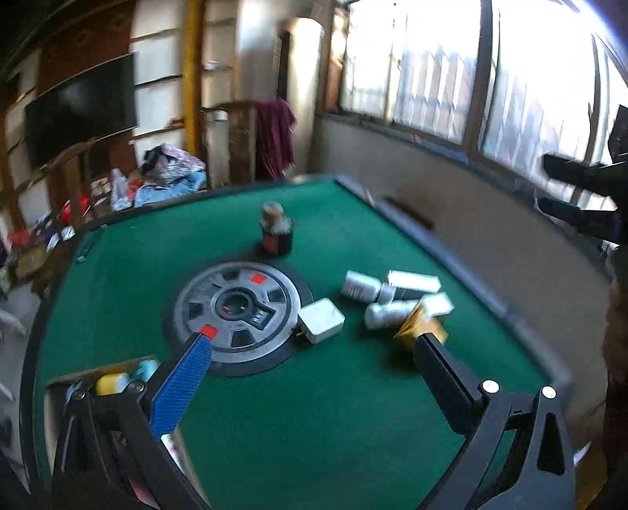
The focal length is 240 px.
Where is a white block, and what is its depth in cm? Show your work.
Position in the image: (321, 319)
Edge pixels: (302, 329), (339, 310)
Size in the image = √((339 − 302)² + (329 − 310)²) = 42 px
Real size ≈ 5.5 cm
Depth = focal length × real size / size in the image = 240 × 5.5 / 42 = 31.4 cm
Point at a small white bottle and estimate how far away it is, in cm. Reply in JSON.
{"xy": [393, 314], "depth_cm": 30.9}
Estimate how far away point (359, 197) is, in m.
0.661
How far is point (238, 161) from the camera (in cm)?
118.4
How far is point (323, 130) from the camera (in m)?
1.818
